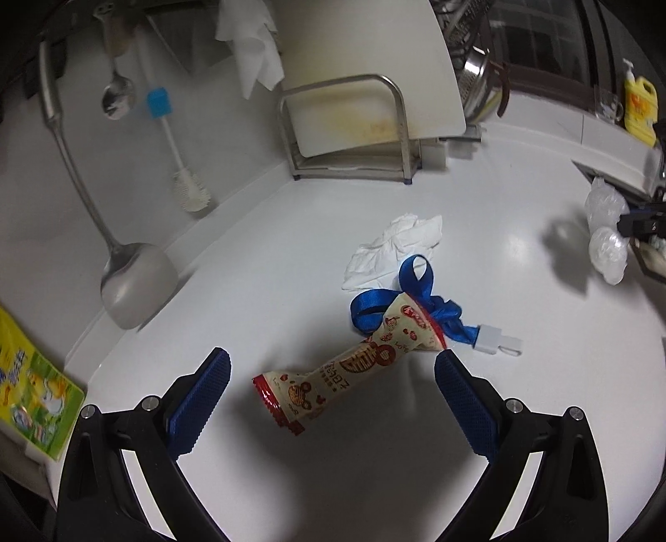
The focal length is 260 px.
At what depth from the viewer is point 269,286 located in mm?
245

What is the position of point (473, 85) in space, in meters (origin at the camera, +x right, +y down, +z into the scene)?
(0.216, -0.299, 0.265)

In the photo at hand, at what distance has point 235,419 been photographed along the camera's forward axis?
15.0cm

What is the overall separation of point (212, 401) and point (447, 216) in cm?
28.9

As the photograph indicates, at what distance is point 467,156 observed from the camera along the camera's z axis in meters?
0.41

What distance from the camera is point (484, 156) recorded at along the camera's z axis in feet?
1.33

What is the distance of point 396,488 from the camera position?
0.10 m

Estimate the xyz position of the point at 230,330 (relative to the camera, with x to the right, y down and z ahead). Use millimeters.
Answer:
(-92, 46, 212)

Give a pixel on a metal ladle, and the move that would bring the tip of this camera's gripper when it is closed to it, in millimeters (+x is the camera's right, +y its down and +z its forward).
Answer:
(133, 284), offset (-197, -30, 65)

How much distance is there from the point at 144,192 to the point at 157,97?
0.399 ft

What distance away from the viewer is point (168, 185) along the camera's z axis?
0.864 ft

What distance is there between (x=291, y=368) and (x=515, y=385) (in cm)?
15.7

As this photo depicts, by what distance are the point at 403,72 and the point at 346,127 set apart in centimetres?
12.5

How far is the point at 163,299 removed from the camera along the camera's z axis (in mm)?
249

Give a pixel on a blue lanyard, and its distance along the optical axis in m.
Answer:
[426, 285], 0.174 m

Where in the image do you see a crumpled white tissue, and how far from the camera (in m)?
(393,250), 0.216 m

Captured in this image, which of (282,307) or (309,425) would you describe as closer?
(309,425)

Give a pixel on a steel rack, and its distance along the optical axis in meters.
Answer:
(354,125), 0.330 meters

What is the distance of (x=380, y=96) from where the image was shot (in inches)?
10.87

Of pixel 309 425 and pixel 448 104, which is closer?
pixel 309 425

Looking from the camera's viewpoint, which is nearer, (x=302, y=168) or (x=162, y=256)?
(x=162, y=256)

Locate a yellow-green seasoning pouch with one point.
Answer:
[29,396]
